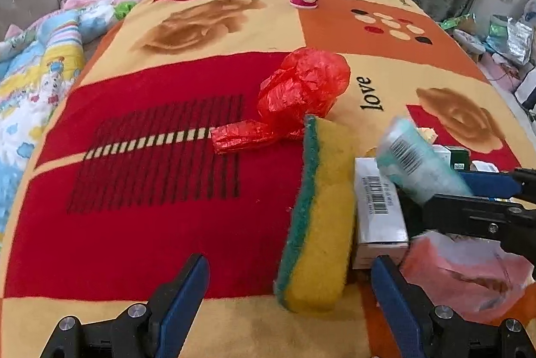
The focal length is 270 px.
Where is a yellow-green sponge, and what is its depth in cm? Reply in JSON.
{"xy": [311, 280], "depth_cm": 10.4}
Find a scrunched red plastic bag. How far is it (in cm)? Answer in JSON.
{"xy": [309, 82], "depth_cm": 18.6}
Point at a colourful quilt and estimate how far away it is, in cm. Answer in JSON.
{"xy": [125, 189], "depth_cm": 18.1}
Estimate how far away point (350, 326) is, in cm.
14.8
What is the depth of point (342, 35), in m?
0.326
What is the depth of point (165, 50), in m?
0.280
